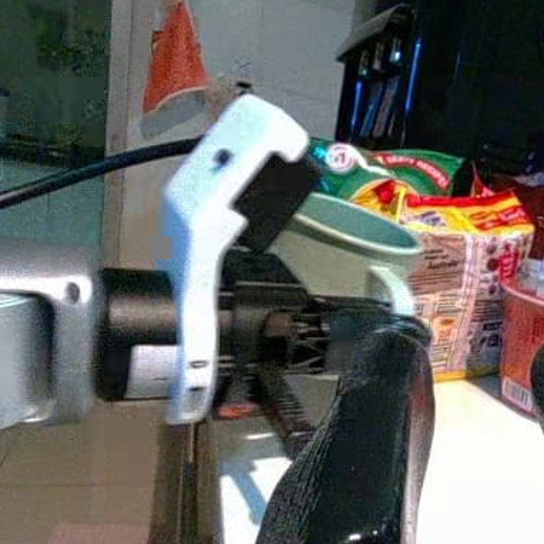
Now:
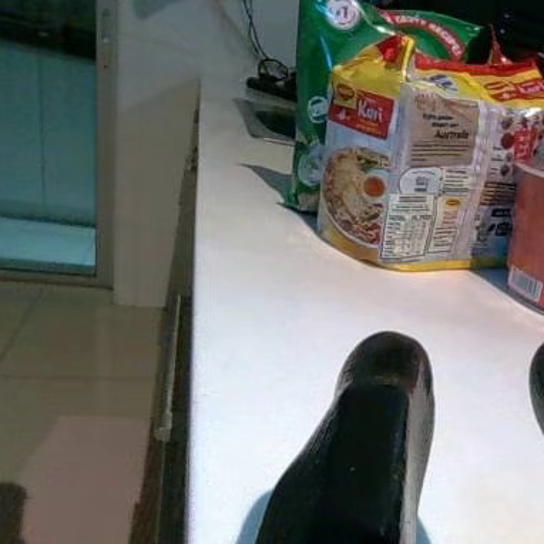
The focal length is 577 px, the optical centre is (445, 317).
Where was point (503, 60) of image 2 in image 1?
[484, 191]
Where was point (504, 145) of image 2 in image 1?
[490, 268]
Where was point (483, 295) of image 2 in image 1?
[479, 403]
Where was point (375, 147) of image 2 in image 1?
hidden
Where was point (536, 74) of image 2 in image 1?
[514, 202]
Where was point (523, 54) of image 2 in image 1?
[502, 181]
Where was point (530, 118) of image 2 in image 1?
[512, 242]
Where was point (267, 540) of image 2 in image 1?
on the gripper
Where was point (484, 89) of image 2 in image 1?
[469, 220]
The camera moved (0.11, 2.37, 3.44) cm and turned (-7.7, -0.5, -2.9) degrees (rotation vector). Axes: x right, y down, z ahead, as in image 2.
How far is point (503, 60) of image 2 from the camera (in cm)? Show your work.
Same point in image 1: (484, 191)
Lens distortion: small
Without the rotation = (484, 191) rotated by (7.7, 0.5, 2.9) degrees = (499, 109)
Shift in y = 109 - 60 = 49 px
Pixels from centre = 109 - 317 = -208 px
Depth = (focal length * move down - pixels from centre * move ahead) / shift = (577 * 2.37 - (-208) * 3.44) / 49 = (1367.49 - (-715.52)) / 49 = 2083.01 / 49 = 42.5 cm
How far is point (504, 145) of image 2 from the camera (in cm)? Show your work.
Same point in image 1: (490, 268)
Lens distortion: small
Without the rotation = (490, 268) rotated by (7.7, 0.5, 2.9) degrees = (501, 191)
Shift in y = 191 - 145 = 46 px
Pixels from centre = 191 - 317 = -126 px
Depth = (focal length * move down - pixels from centre * move ahead) / shift = (577 * 2.37 - (-126) * 3.44) / 46 = (1367.49 - (-433.44)) / 46 = 1800.93 / 46 = 39.2 cm
